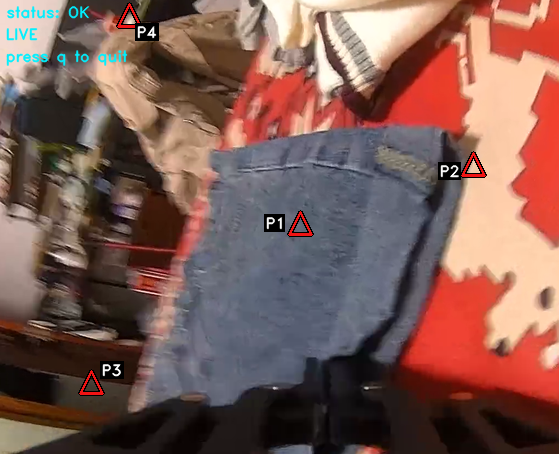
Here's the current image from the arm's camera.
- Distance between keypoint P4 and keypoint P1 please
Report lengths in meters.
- 1.689 metres.
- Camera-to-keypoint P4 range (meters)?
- 1.472 metres.
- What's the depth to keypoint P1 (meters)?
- 0.205 metres.
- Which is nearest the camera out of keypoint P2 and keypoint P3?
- Keypoint P2.
